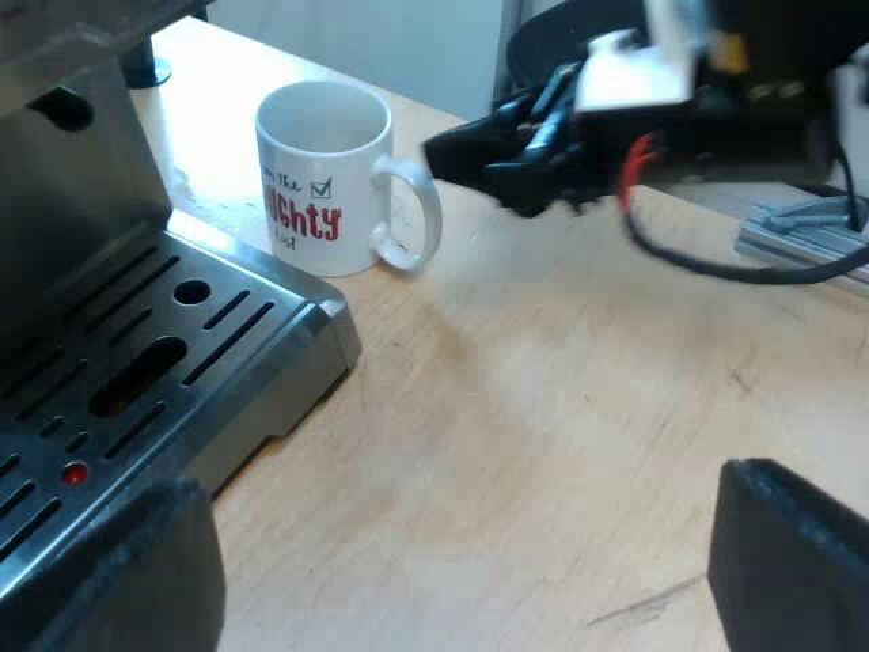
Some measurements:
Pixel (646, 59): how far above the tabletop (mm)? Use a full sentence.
Pixel (646, 59) is 184 mm above the tabletop.
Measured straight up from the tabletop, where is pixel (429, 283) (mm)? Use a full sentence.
Measured up from the tabletop, pixel (429, 283) is at 0 mm.
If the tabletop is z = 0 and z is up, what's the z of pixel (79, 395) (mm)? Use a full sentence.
Relative to the tabletop, the height of pixel (79, 395) is 56 mm.
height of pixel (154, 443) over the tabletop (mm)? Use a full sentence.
Relative to the tabletop, the height of pixel (154, 443) is 56 mm.
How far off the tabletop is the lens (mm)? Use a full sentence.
The lens's height over the tabletop is 362 mm.
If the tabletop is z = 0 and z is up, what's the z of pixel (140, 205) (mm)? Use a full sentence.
Pixel (140, 205) is 70 mm above the tabletop.
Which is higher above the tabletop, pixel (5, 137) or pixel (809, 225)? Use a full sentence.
The one that's higher is pixel (5, 137).
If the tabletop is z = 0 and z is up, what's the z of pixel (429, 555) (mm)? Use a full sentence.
Measured up from the tabletop, pixel (429, 555) is at 0 mm.
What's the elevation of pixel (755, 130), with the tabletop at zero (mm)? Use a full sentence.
Relative to the tabletop, the height of pixel (755, 130) is 178 mm.
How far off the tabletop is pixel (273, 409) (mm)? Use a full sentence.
Relative to the tabletop, the height of pixel (273, 409) is 34 mm.
